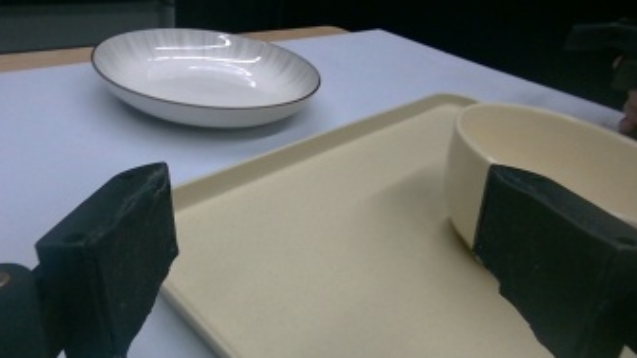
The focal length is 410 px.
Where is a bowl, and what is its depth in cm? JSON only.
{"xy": [203, 78], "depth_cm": 37.3}
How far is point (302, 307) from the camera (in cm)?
18.1
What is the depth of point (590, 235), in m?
0.07
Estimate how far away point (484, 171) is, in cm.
19.3
